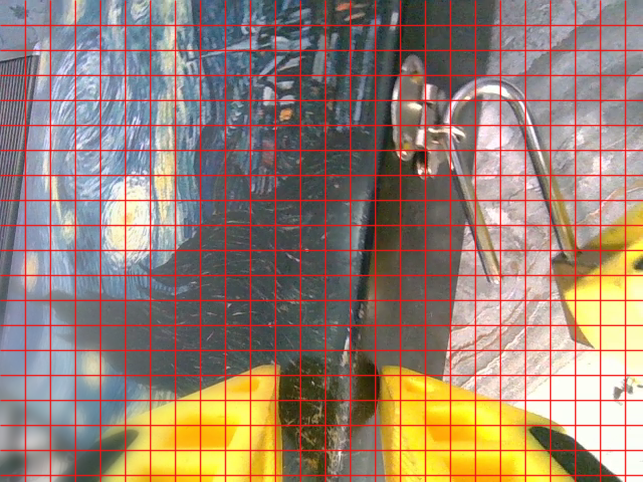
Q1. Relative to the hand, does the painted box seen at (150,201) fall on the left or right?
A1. Should be left.

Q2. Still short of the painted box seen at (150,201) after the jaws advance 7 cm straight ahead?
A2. No

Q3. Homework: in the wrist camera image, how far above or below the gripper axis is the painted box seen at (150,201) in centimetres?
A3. The painted box seen at (150,201) is 2.9 cm up.

